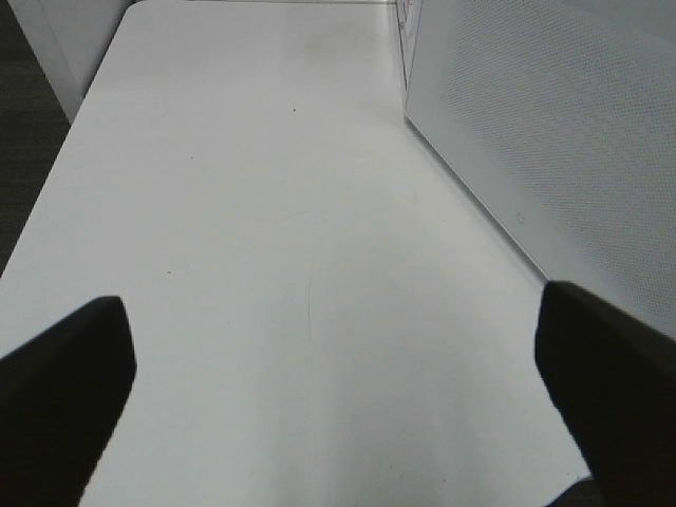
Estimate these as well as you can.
(1) I'm wondering how far the surface at [207, 218] is from the surface at [225, 107]. Answer in inches. Answer in JSON.
Solution: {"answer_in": 6.2}
(2) distance the surface at [394, 378] and the surface at [498, 318]
Answer in inches. Answer in JSON.
Solution: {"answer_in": 4.0}
(3) If you measured straight from the surface at [622, 85] to the surface at [578, 237] with a ruler, what would you get? Answer in inches. Answer in JSON.
Solution: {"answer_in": 4.6}
(4) In this picture, how far from the camera is the surface at [207, 218]? Answer in inches. Answer in JSON.
Solution: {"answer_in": 19.2}
(5) What's the depth of the surface at [635, 120] in this frame? Answer in inches. Answer in JSON.
Solution: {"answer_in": 11.8}
(6) depth of the surface at [498, 318]
Answer in inches. Answer in JSON.
Solution: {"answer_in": 16.8}
(7) Which one's nearer, the surface at [622, 85] or the surface at [394, 378]? Answer in JSON.
Solution: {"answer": "surface at [622, 85]"}
